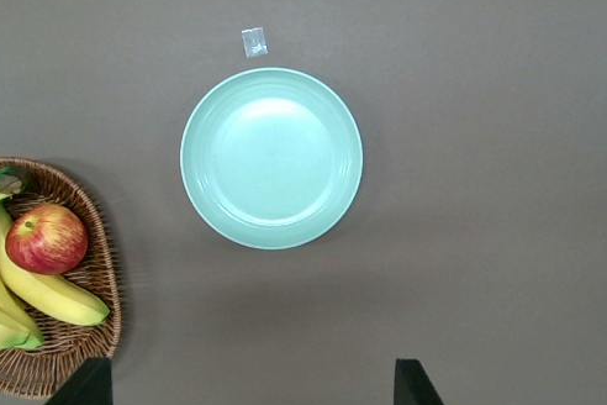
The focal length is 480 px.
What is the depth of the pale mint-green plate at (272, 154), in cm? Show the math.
Actual size ≈ 19.6 cm
Edges: (180, 158), (362, 158)
Size in the image = 362 − 180 = 182 px
Depth = focal length × actual size ÷ size in the image = 480 × 19.6 ÷ 182 = 51.7 cm
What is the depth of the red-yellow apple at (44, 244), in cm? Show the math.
Actual size ≈ 7.3 cm
Edges: (22, 267), (74, 214)
Size in the image = √((74 − 22)² + (267 − 214)²) = 74 px
Depth = focal length × actual size ÷ size in the image = 480 × 7.3 ÷ 74 = 47.4 cm
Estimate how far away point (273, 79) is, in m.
0.519
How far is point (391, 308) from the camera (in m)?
0.561
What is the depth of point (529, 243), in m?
0.549
